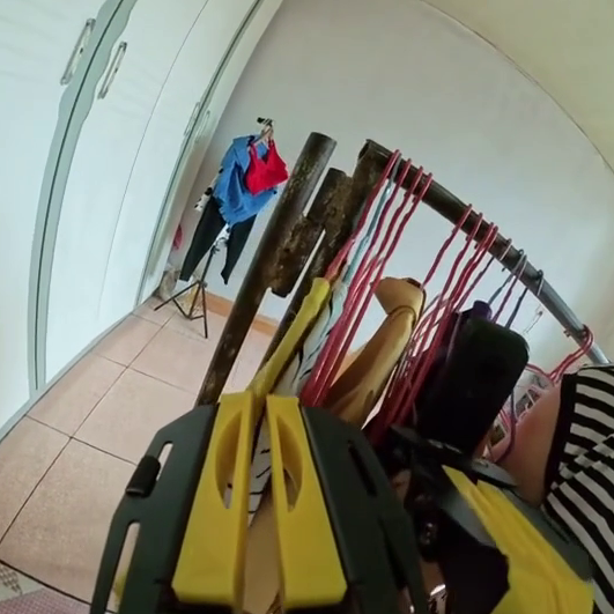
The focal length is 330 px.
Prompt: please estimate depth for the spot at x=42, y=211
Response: 72.2 cm

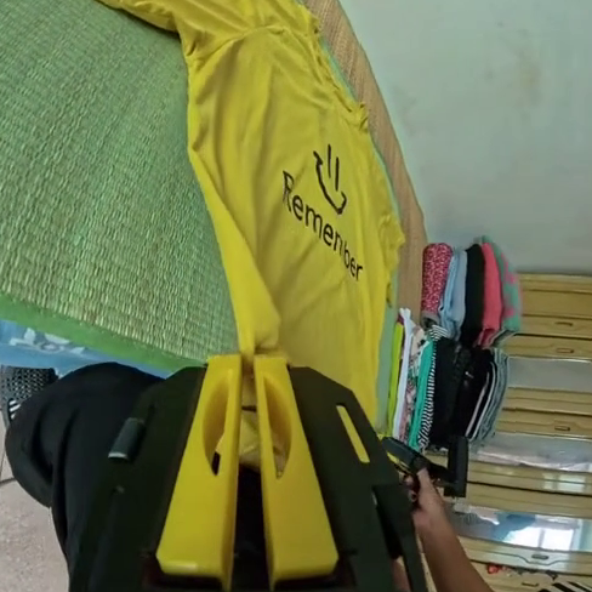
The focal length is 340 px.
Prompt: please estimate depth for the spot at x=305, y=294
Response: 35.6 cm

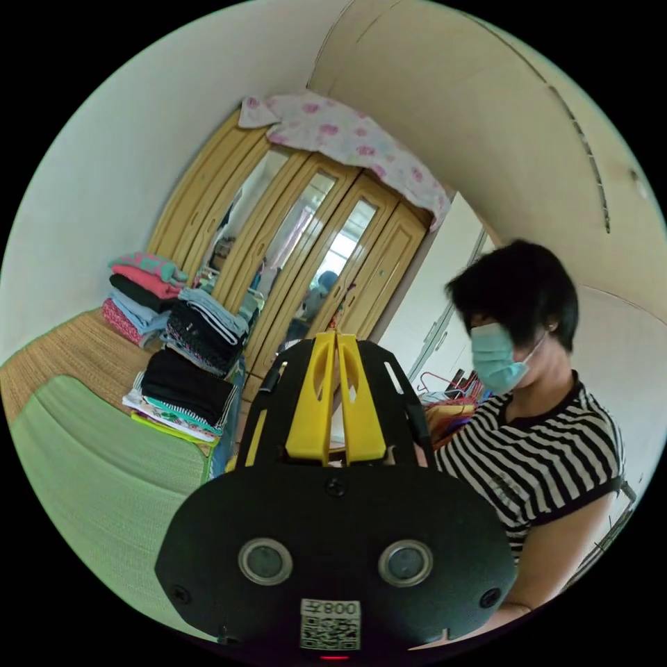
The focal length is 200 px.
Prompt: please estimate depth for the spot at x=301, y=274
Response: 140.4 cm

